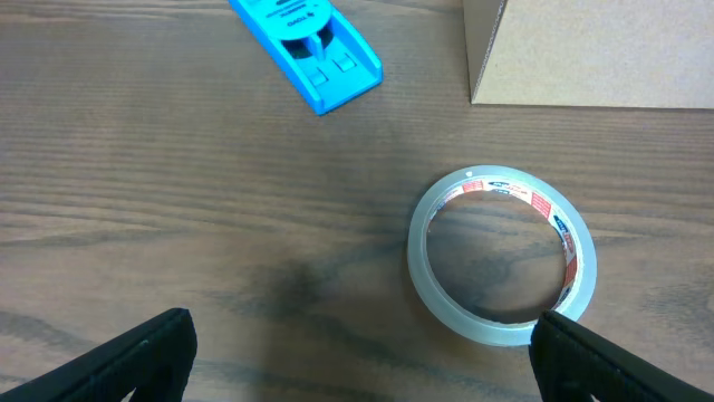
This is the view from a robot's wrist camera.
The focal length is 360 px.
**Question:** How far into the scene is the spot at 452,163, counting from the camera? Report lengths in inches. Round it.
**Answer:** 9 inches

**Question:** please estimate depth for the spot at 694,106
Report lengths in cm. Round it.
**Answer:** 22 centimetres

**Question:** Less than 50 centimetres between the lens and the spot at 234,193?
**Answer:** yes

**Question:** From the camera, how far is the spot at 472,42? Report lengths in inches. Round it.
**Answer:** 9 inches

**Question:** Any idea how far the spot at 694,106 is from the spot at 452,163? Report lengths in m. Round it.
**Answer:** 0.16 metres

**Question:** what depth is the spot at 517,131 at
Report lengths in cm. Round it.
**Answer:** 22 centimetres

